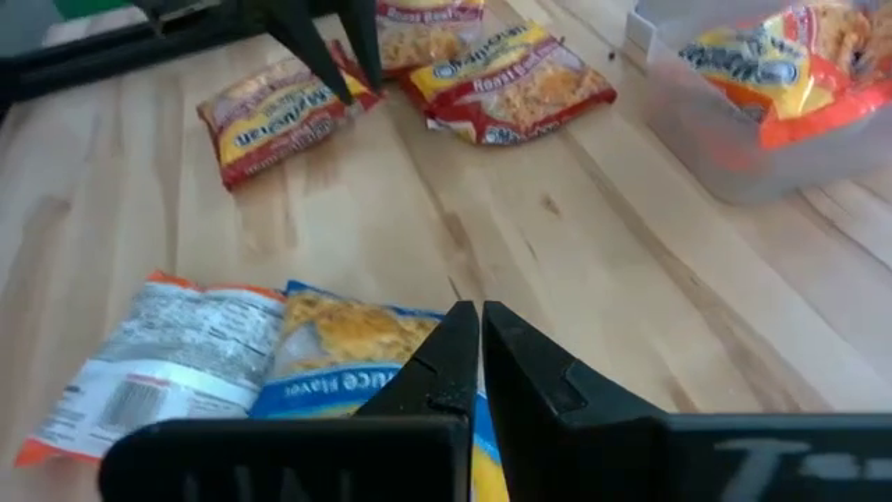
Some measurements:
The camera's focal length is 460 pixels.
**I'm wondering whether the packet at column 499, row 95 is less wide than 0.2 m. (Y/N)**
Y

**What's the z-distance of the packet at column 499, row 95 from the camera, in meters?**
0.348

